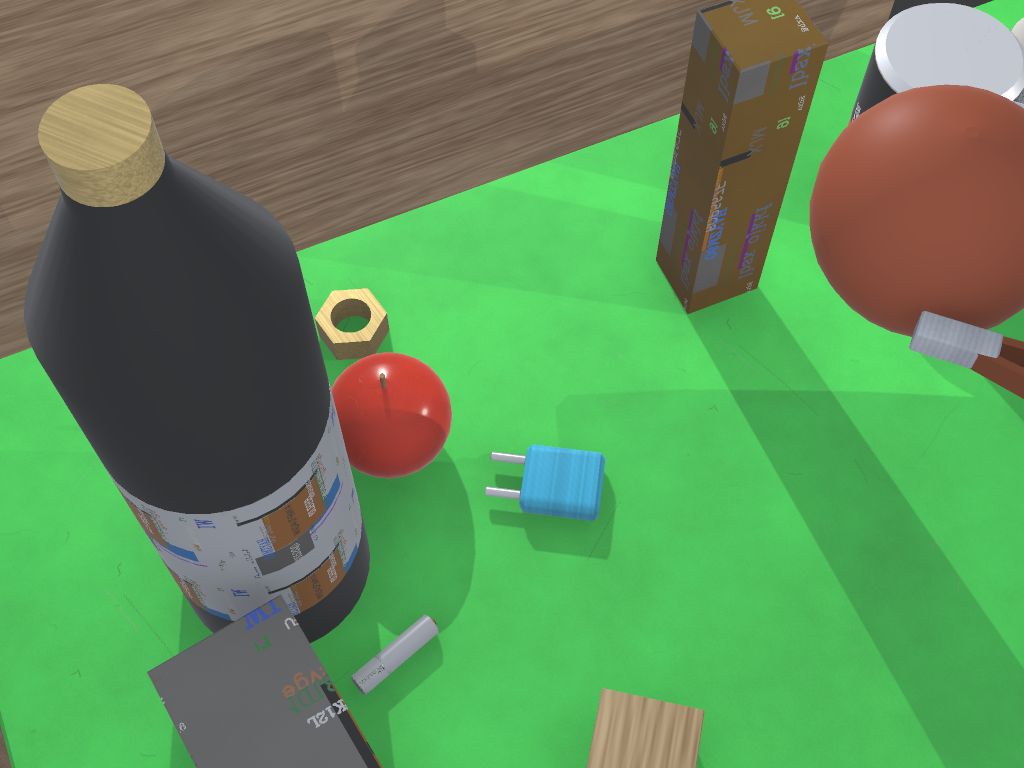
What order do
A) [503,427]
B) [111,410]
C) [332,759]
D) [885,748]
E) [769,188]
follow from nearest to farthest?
1. [111,410]
2. [332,759]
3. [885,748]
4. [769,188]
5. [503,427]

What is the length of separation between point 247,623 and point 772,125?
30.7 cm

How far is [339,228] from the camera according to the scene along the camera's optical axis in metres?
1.085

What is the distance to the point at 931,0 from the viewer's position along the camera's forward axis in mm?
1981

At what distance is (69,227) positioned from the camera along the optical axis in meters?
0.368

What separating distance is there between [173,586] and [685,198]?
1.008 ft

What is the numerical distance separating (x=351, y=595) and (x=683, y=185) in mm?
251

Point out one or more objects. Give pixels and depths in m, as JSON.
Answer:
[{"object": "bottle", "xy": [194, 368], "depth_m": 0.390}, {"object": "box", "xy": [736, 144], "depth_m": 0.571}]

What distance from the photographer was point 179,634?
0.601m

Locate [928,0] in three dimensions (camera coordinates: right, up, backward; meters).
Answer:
(0.635, 0.585, -1.981)

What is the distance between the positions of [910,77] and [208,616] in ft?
1.355

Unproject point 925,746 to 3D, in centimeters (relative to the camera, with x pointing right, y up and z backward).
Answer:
(18.3, -16.0, -57.5)

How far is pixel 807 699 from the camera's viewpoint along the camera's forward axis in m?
0.585

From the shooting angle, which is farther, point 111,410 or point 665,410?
point 665,410

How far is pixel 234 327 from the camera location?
1.287 feet

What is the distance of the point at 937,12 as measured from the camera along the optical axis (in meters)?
0.645

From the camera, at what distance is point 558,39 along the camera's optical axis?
1009 mm

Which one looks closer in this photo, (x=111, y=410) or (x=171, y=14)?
(x=111, y=410)
